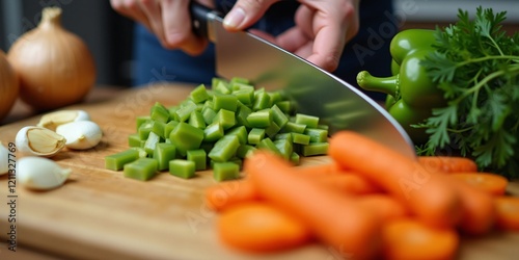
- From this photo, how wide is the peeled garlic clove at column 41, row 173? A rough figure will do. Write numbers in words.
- Two centimetres.
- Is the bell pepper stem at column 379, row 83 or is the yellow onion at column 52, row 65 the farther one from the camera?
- The yellow onion.
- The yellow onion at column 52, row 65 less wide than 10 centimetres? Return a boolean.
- True
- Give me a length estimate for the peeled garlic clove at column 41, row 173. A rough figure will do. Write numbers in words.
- Three centimetres.
